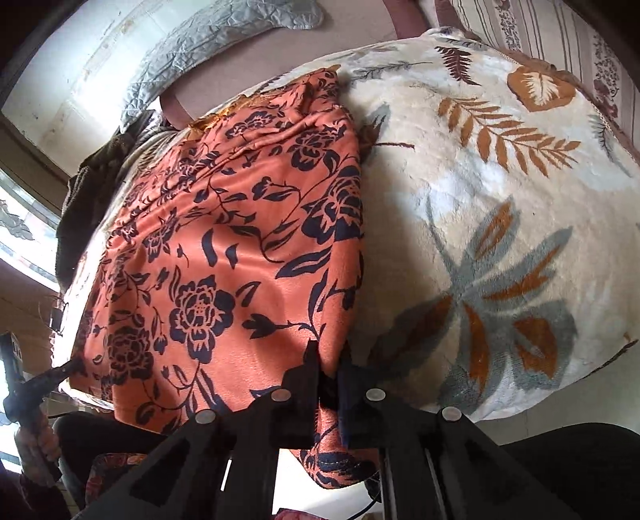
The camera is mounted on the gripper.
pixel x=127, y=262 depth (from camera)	23.1 centimeters
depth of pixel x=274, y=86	37.8 centimeters
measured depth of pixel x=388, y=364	13.0 centimeters
